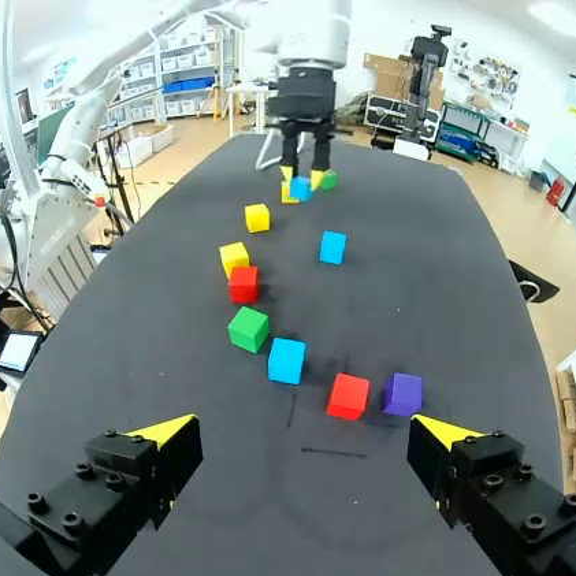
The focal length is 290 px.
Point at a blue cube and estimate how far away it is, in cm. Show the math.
Position in the image: (286, 355)
Edges: (282, 382), (289, 339)
Size in the image = sqrt((289 - 282)^2 + (382 - 339)^2) = 44 px
Real size: about 4.1 cm
Distance = focal length * real size / size in the image = 290 * 4.1 / 44 = 27.0 cm
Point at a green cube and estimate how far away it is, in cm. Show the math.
Position in the image: (249, 327)
Edges: (239, 347), (256, 313)
Size in the image = sqrt((256 - 239)^2 + (347 - 313)^2) = 38 px
Real size: about 3.9 cm
Distance = focal length * real size / size in the image = 290 * 3.9 / 38 = 29.8 cm
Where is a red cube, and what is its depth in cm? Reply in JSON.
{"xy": [350, 393], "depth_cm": 24.0}
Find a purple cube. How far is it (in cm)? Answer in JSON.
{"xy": [402, 400], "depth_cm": 24.0}
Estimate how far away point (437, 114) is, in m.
2.444
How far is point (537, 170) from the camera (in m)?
2.937
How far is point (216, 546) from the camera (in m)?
0.170
